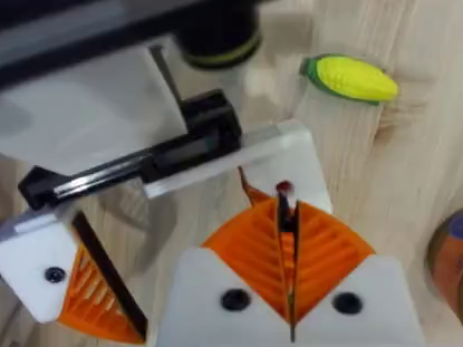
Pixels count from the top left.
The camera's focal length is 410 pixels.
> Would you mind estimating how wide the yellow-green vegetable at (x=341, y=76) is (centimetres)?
The yellow-green vegetable at (x=341, y=76): about 3.5 centimetres.
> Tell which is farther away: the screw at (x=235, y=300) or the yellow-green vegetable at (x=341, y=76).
That would be the yellow-green vegetable.
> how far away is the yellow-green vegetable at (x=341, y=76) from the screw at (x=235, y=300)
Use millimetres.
268 millimetres
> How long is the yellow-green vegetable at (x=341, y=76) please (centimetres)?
Best guess, 9.1 centimetres.
